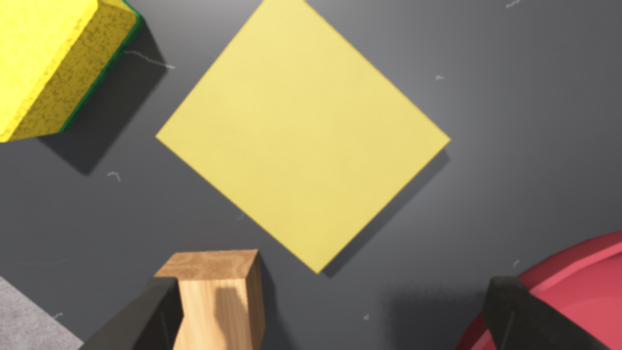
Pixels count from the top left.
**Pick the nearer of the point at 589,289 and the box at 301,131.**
The box at 301,131.

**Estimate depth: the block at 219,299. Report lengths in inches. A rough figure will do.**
Approximately 7 inches.

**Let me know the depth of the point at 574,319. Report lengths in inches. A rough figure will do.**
Approximately 7 inches.

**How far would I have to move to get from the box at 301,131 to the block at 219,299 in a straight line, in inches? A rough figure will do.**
Approximately 3 inches.

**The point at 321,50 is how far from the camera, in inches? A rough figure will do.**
Approximately 6 inches.

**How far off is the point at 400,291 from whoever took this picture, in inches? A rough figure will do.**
Approximately 8 inches.

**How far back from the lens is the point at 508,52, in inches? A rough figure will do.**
Approximately 7 inches.

